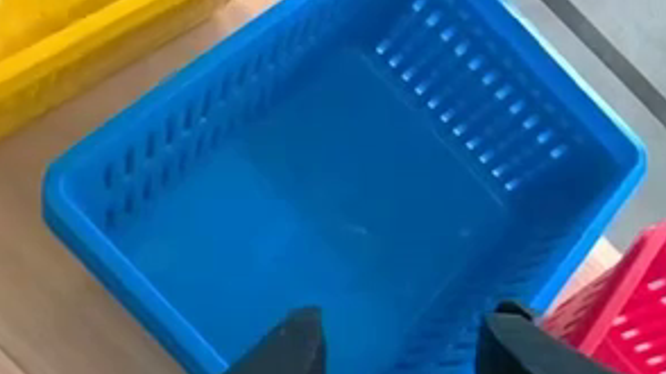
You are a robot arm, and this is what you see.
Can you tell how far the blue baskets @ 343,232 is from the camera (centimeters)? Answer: 25.9 centimeters
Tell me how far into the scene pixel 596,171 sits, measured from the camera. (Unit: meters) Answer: 0.250 meters
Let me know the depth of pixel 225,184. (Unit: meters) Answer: 0.249 meters
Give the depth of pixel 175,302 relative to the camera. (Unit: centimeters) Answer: 22.9 centimeters
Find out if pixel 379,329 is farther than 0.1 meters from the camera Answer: yes
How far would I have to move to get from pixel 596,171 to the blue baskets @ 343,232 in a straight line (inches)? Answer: 3.5 inches
